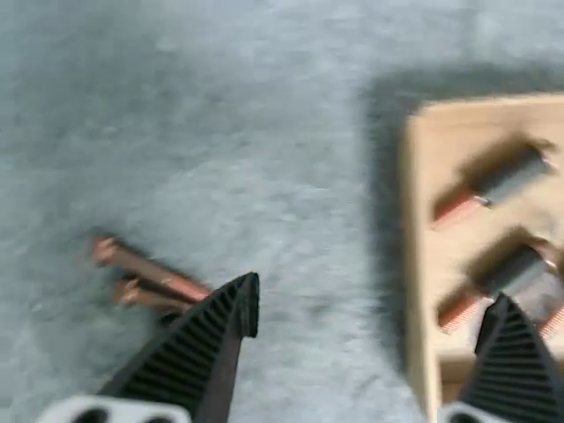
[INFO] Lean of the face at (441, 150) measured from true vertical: 89°
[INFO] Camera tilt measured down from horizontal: 84°
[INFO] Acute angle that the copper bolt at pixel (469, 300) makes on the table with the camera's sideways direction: 47°
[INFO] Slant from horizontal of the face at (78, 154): 0°
